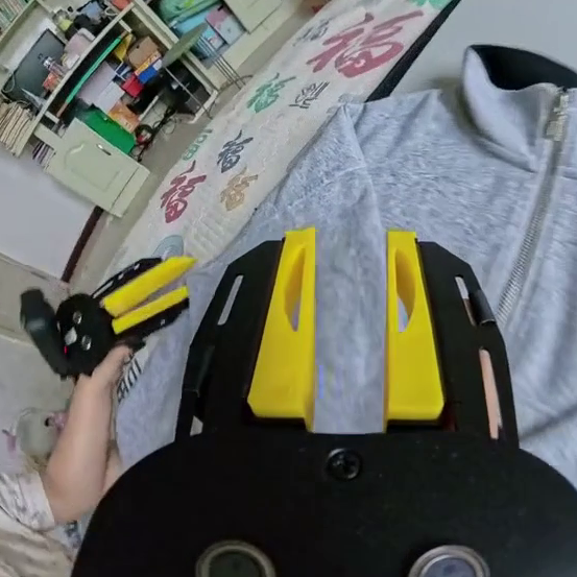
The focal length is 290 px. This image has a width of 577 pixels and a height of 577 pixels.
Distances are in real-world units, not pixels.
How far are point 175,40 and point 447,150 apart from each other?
2.202 m

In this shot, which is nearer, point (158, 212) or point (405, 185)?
point (405, 185)

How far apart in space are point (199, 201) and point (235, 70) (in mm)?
2001

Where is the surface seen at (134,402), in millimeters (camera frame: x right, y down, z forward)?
(-242, 178, 417)

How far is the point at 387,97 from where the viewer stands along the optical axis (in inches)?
11.40

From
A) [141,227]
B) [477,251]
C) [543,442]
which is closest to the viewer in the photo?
[543,442]

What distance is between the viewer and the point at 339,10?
0.510 meters

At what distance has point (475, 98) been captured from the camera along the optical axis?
0.661ft

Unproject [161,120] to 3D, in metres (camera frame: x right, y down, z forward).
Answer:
(-1.191, -1.404, 2.227)

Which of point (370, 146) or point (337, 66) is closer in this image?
point (370, 146)

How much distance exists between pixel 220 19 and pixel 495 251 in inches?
99.40

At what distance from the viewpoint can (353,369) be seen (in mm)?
234

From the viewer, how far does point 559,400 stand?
0.134 meters

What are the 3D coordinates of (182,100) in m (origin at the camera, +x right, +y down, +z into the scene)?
(-0.818, -1.275, 1.767)

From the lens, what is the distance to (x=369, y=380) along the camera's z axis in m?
0.223

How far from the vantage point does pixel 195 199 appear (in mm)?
498

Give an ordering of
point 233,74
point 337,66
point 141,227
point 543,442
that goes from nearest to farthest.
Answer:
1. point 543,442
2. point 337,66
3. point 141,227
4. point 233,74

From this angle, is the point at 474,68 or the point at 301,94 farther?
the point at 301,94

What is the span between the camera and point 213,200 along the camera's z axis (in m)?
0.461

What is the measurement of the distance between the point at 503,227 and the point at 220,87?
89.80 inches

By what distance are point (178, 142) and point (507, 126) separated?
7.197 feet

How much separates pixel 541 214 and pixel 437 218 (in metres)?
0.089

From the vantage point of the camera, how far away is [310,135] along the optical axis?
14.85 inches
